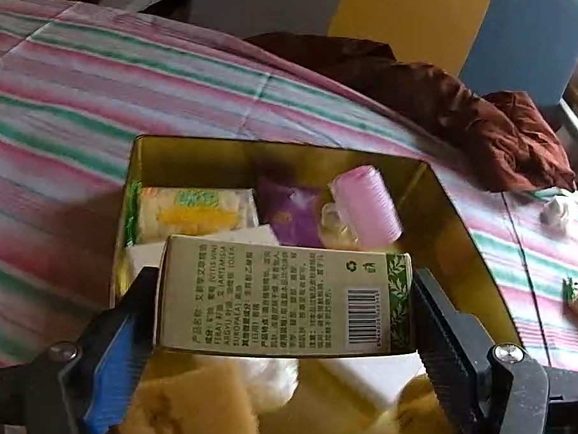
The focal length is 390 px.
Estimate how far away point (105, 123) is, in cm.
36.2
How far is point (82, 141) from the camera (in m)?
0.336
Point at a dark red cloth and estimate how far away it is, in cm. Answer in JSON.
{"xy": [515, 150], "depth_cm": 49.3}
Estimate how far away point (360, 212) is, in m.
0.308
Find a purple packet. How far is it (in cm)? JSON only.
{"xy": [287, 208], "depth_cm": 30.9}
